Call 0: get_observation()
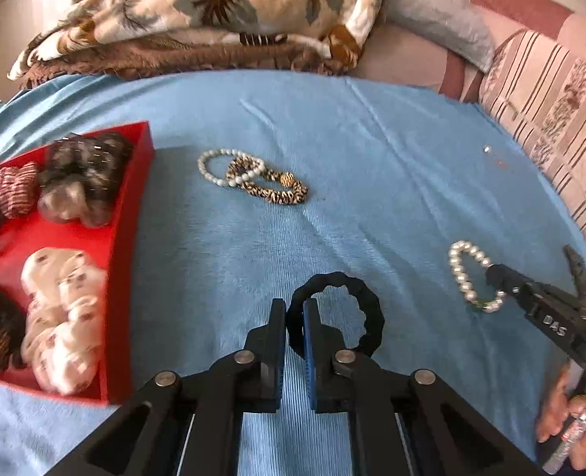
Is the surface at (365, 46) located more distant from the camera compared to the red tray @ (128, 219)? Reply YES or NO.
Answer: YES
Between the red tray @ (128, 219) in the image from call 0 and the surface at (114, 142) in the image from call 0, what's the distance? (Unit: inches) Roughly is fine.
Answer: Straight line: 3 inches.
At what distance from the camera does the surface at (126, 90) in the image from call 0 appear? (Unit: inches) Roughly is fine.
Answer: Close to 12 inches.
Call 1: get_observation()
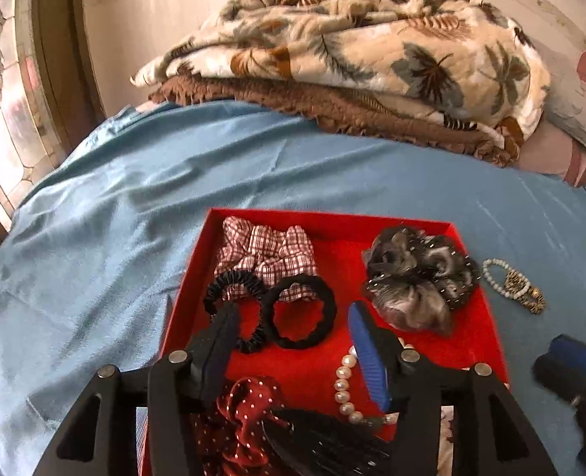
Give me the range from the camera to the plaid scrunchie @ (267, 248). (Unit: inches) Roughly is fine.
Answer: I'd say 8 inches.
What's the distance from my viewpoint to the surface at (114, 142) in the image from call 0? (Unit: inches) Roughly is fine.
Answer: Somewhere near 6 inches.
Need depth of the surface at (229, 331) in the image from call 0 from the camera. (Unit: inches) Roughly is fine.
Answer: It's roughly 6 inches from the lens.
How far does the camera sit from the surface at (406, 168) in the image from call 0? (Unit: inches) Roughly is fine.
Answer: Approximately 11 inches.
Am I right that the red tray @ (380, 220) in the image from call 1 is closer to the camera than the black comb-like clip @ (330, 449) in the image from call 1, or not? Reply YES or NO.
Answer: NO
